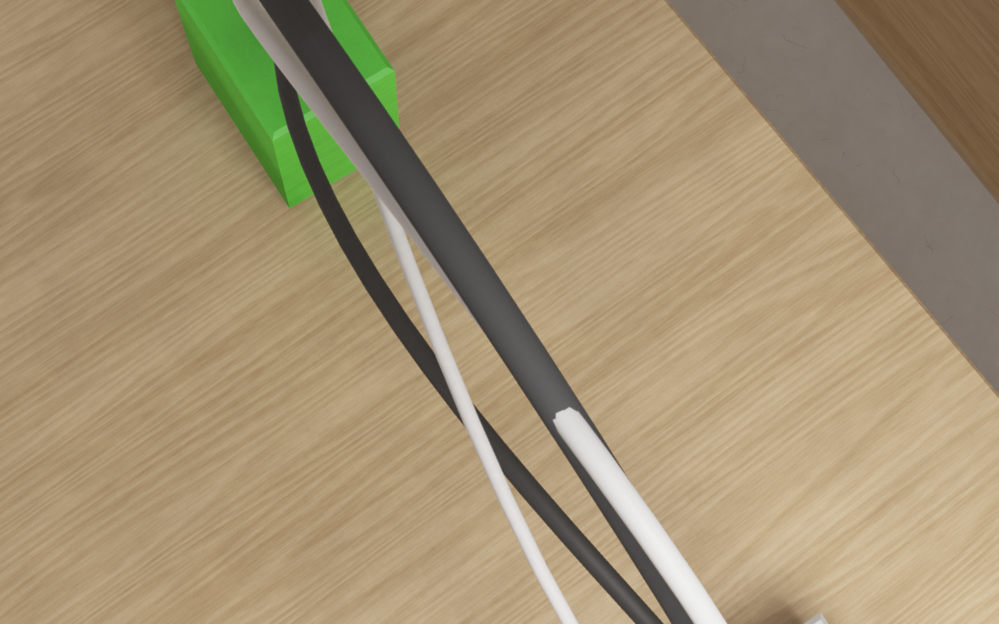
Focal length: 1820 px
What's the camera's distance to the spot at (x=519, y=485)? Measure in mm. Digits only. 527
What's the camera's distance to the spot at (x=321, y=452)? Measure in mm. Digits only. 693
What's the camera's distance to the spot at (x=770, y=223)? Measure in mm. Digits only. 724
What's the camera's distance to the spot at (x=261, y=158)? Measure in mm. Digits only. 710
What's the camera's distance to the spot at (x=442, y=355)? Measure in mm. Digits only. 468
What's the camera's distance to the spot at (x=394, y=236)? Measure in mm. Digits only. 468
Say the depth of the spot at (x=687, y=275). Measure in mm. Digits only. 716
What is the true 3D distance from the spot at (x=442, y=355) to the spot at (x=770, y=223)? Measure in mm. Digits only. 287
